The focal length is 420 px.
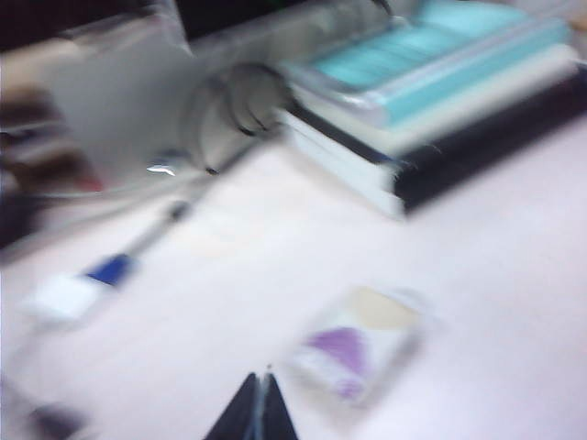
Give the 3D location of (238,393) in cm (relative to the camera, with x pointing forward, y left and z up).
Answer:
(8.7, 1.3, -3.6)

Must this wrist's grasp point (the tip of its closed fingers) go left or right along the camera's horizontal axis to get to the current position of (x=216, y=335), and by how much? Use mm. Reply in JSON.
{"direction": "left", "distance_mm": 56}

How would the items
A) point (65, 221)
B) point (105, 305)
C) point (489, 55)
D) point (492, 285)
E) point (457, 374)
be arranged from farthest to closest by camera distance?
point (65, 221) → point (489, 55) → point (105, 305) → point (492, 285) → point (457, 374)

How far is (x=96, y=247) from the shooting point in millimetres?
441

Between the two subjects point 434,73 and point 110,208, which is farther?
point 110,208

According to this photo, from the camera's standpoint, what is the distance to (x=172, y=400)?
0.287m

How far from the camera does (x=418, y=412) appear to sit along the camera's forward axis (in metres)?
0.252

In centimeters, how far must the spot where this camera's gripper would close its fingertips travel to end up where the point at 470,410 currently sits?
20.1

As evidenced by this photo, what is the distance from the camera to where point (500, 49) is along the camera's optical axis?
418mm

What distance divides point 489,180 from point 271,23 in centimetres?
25.3

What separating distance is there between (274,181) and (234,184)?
0.050m

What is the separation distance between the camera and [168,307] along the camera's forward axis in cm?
35.6

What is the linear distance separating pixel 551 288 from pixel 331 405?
0.179m

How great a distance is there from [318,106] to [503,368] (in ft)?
0.998

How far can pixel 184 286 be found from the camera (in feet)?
1.221

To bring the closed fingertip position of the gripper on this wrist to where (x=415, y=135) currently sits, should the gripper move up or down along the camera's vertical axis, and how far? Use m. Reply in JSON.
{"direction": "up", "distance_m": 0.118}

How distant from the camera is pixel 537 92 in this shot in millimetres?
430

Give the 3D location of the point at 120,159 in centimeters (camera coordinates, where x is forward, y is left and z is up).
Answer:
(50.8, 22.0, 7.6)

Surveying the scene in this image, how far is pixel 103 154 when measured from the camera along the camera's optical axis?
0.497 m

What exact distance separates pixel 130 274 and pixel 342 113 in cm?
25.8

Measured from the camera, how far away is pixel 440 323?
0.970 feet

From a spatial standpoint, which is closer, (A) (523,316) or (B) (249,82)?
(A) (523,316)

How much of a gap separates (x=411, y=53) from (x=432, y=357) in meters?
0.310

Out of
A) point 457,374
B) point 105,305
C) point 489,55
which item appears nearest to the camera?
point 457,374

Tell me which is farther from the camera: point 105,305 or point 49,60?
point 49,60

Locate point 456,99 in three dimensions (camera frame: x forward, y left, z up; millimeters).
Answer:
(405, -150, 118)

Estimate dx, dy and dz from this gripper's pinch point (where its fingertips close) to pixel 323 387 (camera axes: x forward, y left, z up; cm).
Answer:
(15.7, -2.3, -6.2)
